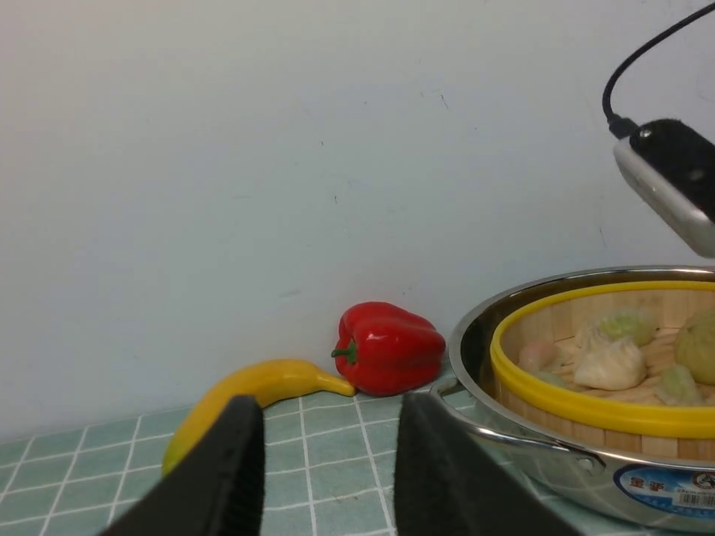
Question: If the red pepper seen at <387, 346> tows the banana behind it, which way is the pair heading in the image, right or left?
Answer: Right

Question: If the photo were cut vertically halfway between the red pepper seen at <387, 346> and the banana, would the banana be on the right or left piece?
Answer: Left

